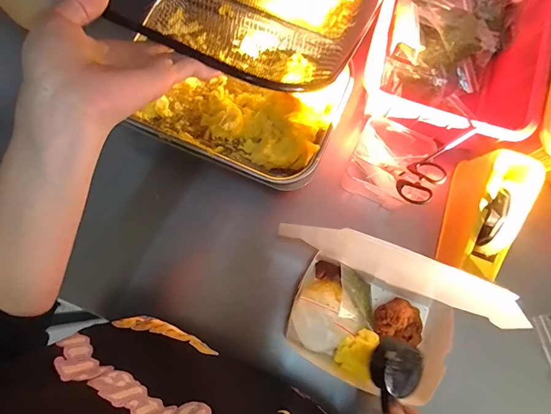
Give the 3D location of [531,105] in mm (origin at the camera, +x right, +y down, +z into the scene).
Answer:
(333, -131, 470)

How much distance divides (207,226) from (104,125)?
12.39 inches

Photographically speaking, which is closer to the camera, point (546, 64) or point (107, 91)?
point (107, 91)

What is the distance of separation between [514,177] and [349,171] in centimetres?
20.3

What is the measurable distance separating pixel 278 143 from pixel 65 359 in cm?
34.1

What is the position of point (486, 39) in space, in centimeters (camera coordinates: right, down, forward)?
(32.4, -25.7, 55.4)

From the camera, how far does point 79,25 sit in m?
0.238

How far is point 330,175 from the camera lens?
0.517m

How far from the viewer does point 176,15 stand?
20.42 inches

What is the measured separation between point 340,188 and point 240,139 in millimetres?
160

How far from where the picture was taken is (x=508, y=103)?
50.5cm

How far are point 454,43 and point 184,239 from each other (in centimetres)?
49.4

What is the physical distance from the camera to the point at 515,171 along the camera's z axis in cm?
44.7

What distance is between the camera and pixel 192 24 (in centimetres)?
53.4

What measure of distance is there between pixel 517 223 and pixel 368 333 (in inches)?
9.02

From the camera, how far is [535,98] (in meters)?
0.470

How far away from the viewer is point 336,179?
1.700ft

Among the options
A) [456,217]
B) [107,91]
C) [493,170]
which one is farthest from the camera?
[456,217]

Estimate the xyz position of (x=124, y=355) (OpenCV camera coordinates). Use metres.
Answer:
(-0.178, 0.176, 0.428)

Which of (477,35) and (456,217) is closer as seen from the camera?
(456,217)

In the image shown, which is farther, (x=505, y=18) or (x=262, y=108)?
(x=505, y=18)

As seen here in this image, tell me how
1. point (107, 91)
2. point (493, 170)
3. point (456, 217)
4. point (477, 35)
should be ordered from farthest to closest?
1. point (477, 35)
2. point (456, 217)
3. point (493, 170)
4. point (107, 91)

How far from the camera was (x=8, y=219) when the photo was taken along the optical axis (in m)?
0.227
